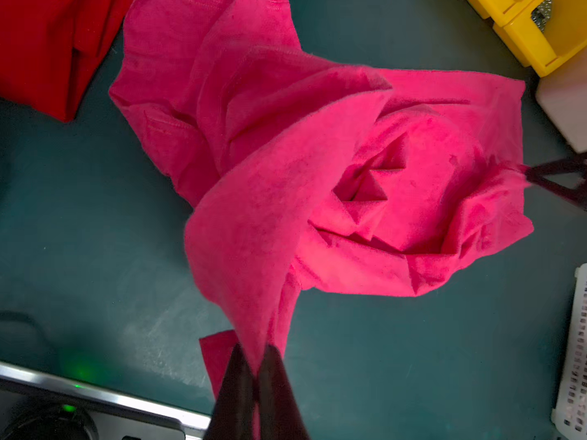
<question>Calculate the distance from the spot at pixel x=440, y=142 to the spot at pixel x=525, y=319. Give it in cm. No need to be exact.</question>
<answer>31 centimetres.</answer>
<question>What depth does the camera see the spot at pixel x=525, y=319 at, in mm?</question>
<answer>491 millimetres.</answer>
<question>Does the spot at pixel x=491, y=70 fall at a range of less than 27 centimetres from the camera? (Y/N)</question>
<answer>N.</answer>
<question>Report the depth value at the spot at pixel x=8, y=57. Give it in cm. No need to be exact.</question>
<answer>15 centimetres.</answer>
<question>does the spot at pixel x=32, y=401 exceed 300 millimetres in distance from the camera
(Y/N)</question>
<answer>N.</answer>
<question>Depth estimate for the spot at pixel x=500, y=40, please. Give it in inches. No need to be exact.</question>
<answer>18 inches.</answer>
